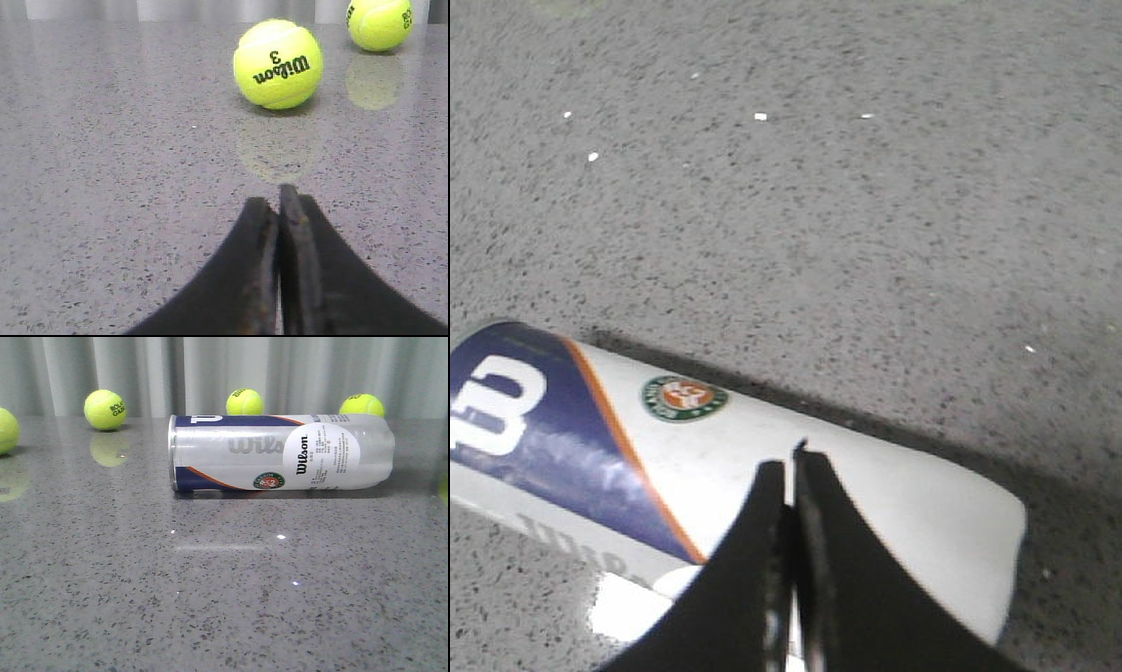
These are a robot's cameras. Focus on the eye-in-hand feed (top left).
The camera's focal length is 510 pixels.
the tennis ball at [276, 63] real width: 6.3 centimetres
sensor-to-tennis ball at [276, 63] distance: 34.5 centimetres
